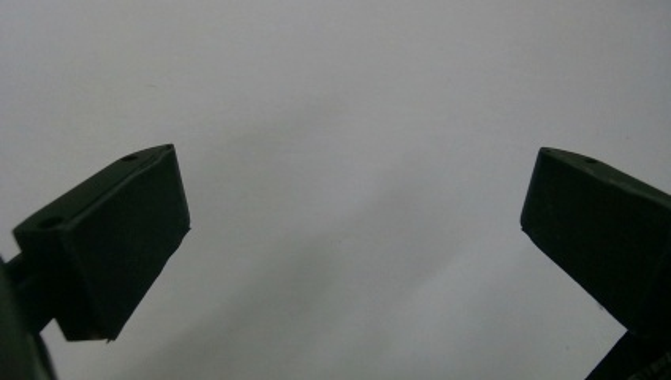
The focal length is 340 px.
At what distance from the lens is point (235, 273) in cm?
14.6

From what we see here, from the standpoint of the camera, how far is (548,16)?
0.24 metres

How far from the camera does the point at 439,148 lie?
0.18 meters

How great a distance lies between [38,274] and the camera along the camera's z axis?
5.5 cm

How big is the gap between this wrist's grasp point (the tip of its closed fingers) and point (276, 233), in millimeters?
62

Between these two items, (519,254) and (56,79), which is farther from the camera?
(56,79)

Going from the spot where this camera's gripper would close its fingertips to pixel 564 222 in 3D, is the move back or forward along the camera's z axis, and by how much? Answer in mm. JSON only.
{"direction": "back", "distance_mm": 33}

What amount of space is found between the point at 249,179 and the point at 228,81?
0.07 meters

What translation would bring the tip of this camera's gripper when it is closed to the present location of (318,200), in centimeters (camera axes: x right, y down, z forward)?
(-1.3, 0.9, 5.6)

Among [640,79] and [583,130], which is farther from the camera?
[640,79]

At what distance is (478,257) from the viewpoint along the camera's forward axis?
0.16 m

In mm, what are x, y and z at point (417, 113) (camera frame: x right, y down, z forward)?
(46, -43, 193)

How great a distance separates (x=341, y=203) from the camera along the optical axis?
16.4cm

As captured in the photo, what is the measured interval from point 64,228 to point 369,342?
11.5cm

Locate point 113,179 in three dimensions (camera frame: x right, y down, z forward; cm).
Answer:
(-4.4, -0.2, 6.7)

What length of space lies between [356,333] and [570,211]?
0.09 meters

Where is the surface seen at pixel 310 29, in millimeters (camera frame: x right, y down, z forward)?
(-16, -103, 218)

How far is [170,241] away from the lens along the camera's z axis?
8.0cm

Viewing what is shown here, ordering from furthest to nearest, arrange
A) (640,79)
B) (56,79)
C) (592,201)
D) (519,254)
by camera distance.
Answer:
(640,79), (56,79), (519,254), (592,201)

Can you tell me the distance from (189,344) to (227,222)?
5.1 centimetres

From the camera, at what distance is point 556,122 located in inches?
7.81

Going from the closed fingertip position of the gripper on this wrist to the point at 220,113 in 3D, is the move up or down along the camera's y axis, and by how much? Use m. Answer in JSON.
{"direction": "up", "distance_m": 0.037}

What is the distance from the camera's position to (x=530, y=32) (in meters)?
0.23

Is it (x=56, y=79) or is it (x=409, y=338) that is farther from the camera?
(x=56, y=79)

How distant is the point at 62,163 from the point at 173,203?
0.405 feet

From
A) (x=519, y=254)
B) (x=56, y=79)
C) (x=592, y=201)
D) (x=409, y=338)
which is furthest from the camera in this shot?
(x=56, y=79)

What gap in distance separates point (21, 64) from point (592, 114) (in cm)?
32.7
